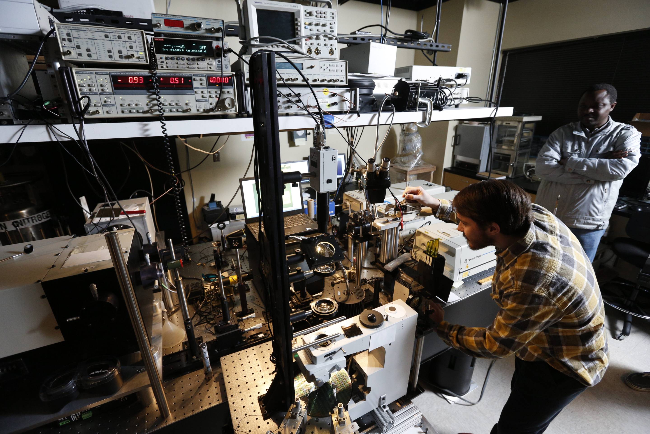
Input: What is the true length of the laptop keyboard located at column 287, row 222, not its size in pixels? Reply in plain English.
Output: around 0.25 meters
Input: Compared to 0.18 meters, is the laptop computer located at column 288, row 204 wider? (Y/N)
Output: Y
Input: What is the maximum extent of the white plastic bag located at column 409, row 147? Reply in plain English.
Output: I make the white plastic bag located at column 409, row 147 about 0.37 meters.
